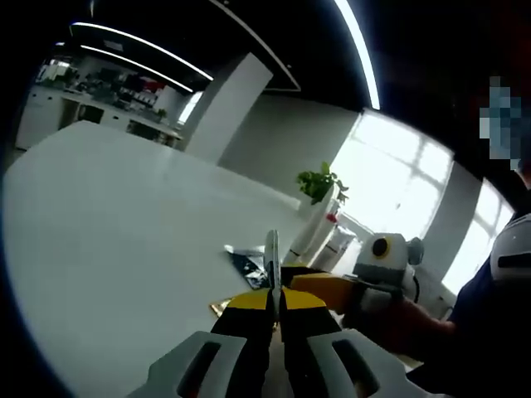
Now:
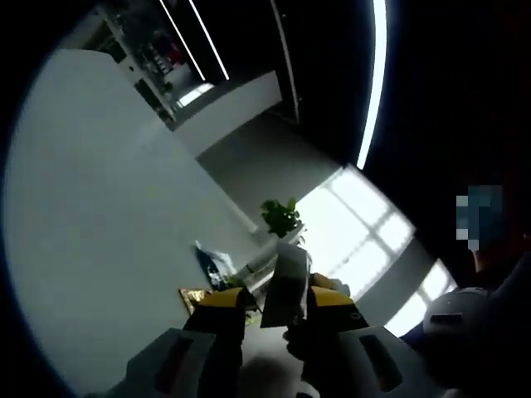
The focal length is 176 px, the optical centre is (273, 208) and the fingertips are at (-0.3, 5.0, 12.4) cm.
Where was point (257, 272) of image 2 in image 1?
[303, 253]
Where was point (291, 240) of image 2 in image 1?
[328, 206]
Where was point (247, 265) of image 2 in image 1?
[291, 249]
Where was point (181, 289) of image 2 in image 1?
[212, 305]
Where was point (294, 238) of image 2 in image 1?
[331, 202]
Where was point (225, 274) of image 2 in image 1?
[264, 270]
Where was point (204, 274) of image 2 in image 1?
[240, 275]
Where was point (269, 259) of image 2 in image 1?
[311, 235]
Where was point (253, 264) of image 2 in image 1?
[296, 246]
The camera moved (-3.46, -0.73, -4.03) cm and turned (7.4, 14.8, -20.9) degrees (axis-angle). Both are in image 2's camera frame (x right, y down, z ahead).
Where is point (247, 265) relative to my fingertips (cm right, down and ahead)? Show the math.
Same point in image 1: (291, 249)
Lens distortion: small
Without the rotation = (291, 249) rotated by (-7.4, -14.8, 20.9) degrees = (225, 270)
Disparity in x = 225 − 247 = -22 px
Pixels from centre = 225 − 273 = -48 px
Depth = (focal length × move right − pixels from centre × move ahead) / disparity = (176 × (-3.46) − (-48) × (-4.03)) / (-22) = (-608.96 − 193.44) / (-22) = -802.4 / (-22) = 36.5 cm
Right of the camera ≈ -5.6 cm
Down from the camera ≈ 12.3 cm
From the fingertips = (right, down, depth) − fingertips = (-5.6, 12.3, 36.5) − (-0.3, 5.0, 12.4) = (-5.3, 7.3, 24.1) cm
Between the fingers? no
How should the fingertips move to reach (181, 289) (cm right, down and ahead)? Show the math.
Same point in image 1: (212, 305)
Lens distortion: large, but it mostly cancels out here
Without the rotation = (212, 305) rotated by (-7.4, -14.8, 20.9) degrees = (101, 311)
Disparity in x = 101 − 181 = -80 px
Pixels from centre = 101 − 273 = -172 px
Depth = (focal length × move right − pixels from centre × move ahead) / disparity = (176 × (-3.46) − (-172) × (-4.03)) / (-80) = (-608.96 − 693.16) / (-80) = -1302.12 / (-80) = 16.3 cm
Right of the camera ≈ -10.4 cm
Down from the camera ≈ 9.1 cm
From the fingertips = (right, down, depth) − fingertips = (-10.4, 9.1, 16.3) − (-0.3, 5.0, 12.4) = (-10.1, 4.1, 3.9) cm
Between the fingers? no
